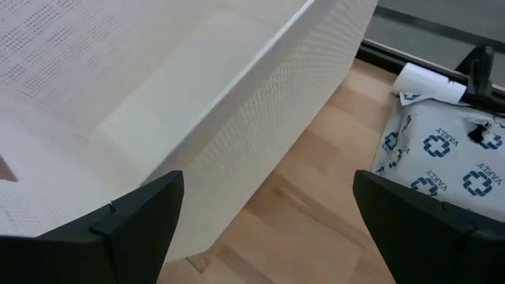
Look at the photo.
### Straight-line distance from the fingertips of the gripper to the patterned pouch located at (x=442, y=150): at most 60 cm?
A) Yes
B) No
A)

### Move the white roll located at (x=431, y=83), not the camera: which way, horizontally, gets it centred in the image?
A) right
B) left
B)

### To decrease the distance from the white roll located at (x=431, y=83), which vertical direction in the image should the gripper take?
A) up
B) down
A)

